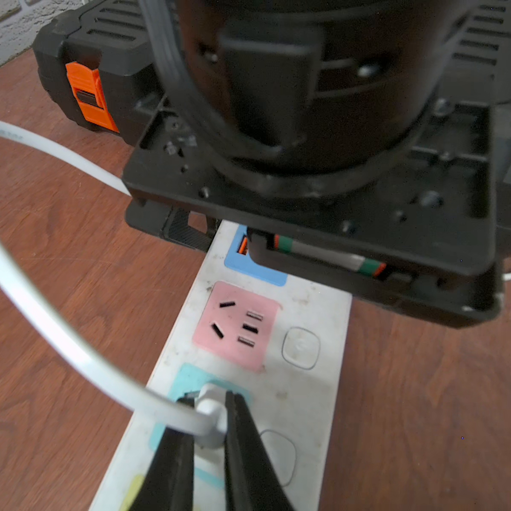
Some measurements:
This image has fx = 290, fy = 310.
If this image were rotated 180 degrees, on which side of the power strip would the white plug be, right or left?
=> Right
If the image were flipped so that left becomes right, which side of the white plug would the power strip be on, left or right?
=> Left
